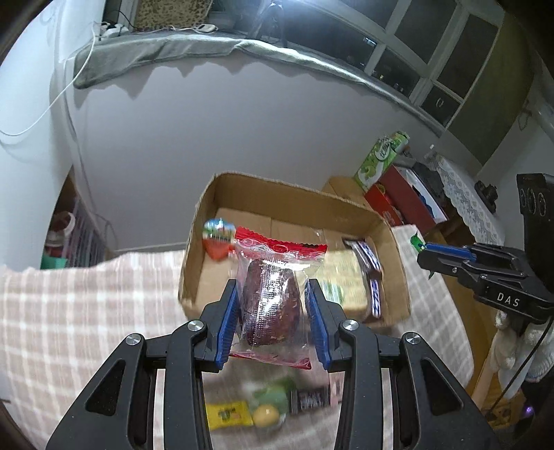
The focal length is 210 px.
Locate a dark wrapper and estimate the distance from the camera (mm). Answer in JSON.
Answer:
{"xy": [309, 397], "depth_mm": 172}

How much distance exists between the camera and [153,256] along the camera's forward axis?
22.8 cm

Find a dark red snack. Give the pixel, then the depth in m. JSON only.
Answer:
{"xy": [272, 301], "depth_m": 0.101}

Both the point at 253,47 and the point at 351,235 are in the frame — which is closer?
the point at 351,235

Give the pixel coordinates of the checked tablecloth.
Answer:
[69,311]

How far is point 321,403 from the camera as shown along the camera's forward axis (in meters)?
0.171

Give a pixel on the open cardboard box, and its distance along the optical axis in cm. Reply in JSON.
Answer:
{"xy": [398, 273], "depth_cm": 24.8}

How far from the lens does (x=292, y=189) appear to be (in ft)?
0.887

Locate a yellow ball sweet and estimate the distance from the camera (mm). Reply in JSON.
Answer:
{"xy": [264, 413], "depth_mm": 149}

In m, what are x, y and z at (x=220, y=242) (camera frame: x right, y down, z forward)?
(-0.060, 0.014, 0.236)

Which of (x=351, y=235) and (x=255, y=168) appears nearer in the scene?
(x=351, y=235)

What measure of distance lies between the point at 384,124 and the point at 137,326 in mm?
936

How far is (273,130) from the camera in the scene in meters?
0.596

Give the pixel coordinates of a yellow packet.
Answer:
[228,413]

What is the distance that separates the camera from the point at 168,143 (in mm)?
507

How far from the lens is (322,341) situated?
74 mm

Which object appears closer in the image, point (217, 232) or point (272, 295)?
point (272, 295)

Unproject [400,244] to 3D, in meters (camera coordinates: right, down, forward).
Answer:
(0.252, 0.028, 0.370)

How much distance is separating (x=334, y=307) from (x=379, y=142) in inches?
34.59

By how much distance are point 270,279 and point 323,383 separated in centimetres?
18.1

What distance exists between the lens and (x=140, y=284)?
0.198 m

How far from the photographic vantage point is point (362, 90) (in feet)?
1.774

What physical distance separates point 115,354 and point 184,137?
585 mm
